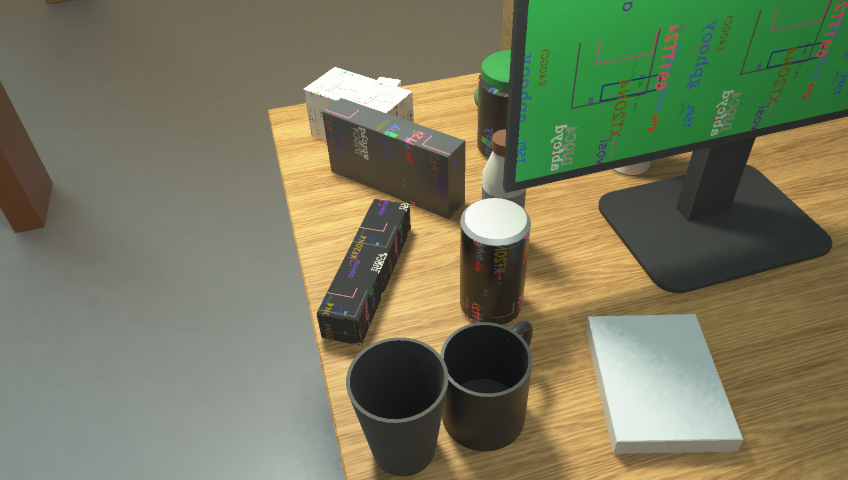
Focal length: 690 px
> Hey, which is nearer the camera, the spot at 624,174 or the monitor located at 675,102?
The monitor located at 675,102
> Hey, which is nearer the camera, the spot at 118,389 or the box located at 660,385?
The box located at 660,385
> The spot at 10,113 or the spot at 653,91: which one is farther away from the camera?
The spot at 10,113
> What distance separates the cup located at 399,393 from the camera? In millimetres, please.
602 mm
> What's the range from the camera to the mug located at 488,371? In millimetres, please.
643 mm
